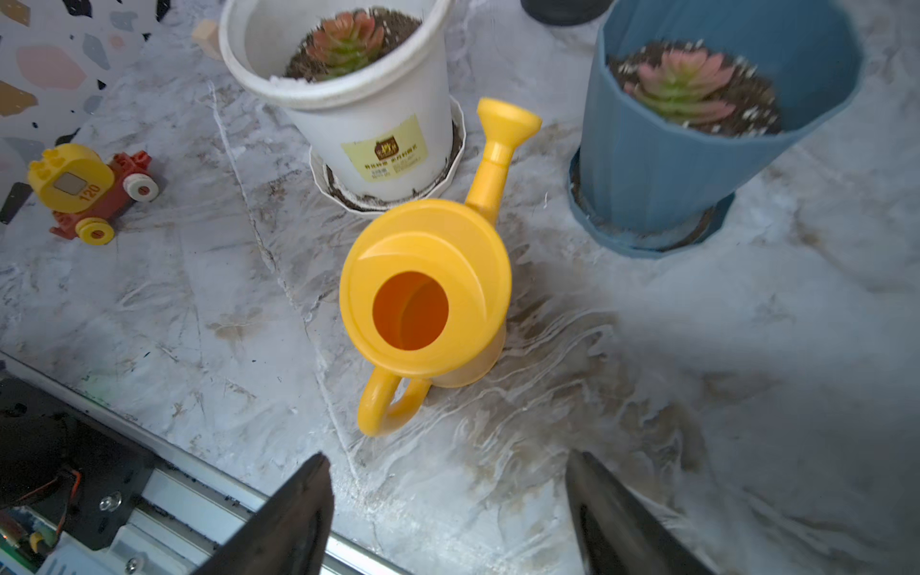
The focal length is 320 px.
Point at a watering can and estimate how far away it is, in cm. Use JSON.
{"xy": [448, 239], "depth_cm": 17.4}
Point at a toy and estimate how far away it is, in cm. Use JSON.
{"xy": [84, 194], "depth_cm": 33.7}
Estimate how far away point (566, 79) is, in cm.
35.0
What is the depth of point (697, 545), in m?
0.22
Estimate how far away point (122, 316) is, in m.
0.33
